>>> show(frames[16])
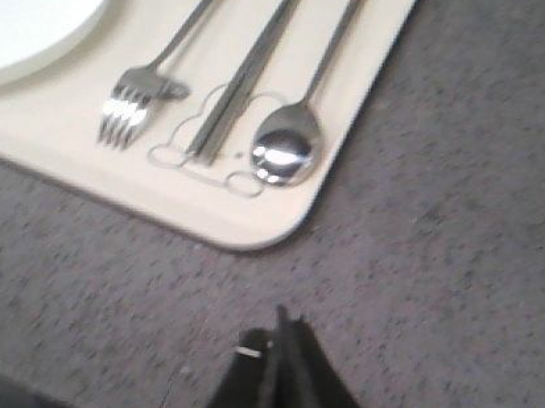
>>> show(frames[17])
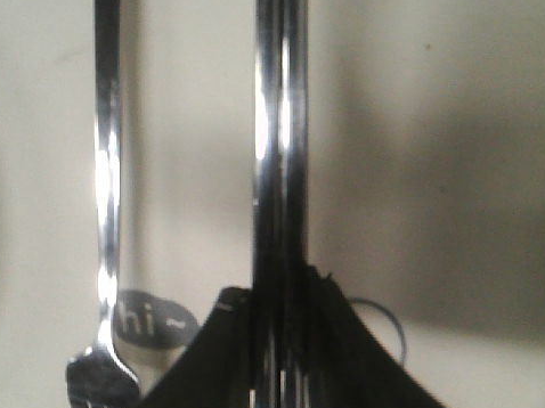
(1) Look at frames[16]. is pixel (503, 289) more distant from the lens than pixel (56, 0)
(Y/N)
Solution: N.
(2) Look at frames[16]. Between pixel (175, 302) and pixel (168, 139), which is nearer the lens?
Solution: Pixel (175, 302).
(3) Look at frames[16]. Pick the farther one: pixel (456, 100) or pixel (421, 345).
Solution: Pixel (456, 100).
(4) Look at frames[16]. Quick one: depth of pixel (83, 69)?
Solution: 387 mm.
